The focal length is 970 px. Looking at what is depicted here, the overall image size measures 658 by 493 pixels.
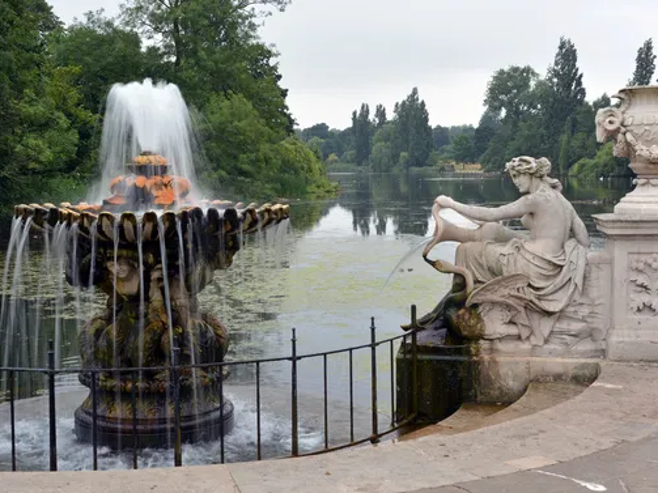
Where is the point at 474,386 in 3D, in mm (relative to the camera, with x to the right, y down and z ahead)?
(1201, 1158, 7984)

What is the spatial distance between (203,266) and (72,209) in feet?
4.53

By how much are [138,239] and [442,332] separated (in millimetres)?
2701

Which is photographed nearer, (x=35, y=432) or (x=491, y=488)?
(x=491, y=488)

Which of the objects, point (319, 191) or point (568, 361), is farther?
point (319, 191)

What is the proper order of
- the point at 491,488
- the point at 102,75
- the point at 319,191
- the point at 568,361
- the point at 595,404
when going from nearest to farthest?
the point at 491,488
the point at 595,404
the point at 568,361
the point at 102,75
the point at 319,191

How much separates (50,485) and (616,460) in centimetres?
307

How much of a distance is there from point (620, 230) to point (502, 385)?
61.9 inches

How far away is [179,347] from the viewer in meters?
8.65

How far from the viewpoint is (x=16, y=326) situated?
668 inches

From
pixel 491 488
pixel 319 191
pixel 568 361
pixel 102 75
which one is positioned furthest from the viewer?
pixel 319 191

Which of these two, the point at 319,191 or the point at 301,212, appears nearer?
the point at 301,212

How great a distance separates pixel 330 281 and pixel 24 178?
13.5 metres

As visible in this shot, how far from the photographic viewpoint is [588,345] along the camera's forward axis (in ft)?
26.1

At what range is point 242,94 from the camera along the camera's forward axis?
45.4 metres

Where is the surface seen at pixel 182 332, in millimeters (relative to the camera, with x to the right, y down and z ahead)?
(-1314, 774, 8691)

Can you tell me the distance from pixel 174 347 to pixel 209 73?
36.7 metres

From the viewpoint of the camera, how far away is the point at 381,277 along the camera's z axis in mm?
21689

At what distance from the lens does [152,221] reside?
798 cm

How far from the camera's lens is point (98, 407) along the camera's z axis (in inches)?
341

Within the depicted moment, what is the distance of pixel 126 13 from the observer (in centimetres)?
4282

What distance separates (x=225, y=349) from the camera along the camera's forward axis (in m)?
9.12

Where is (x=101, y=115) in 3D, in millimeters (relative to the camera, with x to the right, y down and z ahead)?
(-9526, -5475, 40608)
